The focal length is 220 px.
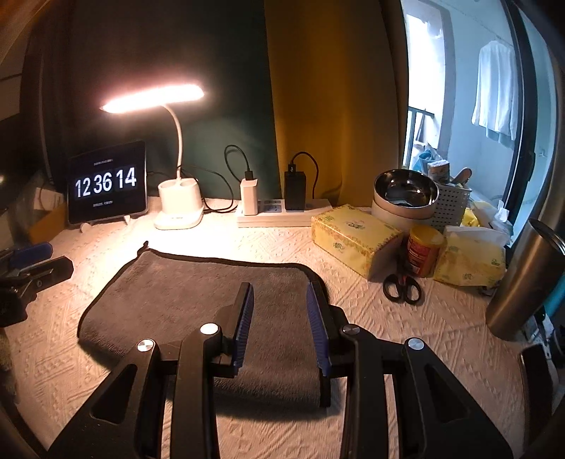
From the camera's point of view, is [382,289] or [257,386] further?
[382,289]

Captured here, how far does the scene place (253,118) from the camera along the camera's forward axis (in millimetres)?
381

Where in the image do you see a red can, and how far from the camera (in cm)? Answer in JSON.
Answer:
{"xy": [423, 250], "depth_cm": 26.0}

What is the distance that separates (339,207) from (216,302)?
24.6 centimetres

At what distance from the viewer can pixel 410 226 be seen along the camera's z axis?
29.4cm

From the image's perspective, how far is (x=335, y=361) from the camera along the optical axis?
67 mm

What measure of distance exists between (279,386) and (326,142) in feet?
1.298

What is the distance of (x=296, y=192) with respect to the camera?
0.393m

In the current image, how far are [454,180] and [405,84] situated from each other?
0.693 feet

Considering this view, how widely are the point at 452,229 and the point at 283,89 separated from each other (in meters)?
0.379

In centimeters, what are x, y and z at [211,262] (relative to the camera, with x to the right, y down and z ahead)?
(-10.2, 4.6, 30.9)

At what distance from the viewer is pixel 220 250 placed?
1.131 ft

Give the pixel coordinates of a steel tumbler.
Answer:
(522, 278)

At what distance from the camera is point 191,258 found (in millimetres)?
317

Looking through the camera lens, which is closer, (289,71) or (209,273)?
(209,273)

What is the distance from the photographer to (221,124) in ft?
1.259

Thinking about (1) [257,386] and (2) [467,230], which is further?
(2) [467,230]

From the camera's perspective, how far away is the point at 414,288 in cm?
25.9

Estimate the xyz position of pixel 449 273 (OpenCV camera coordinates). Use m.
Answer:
(0.246, 0.061, 0.242)
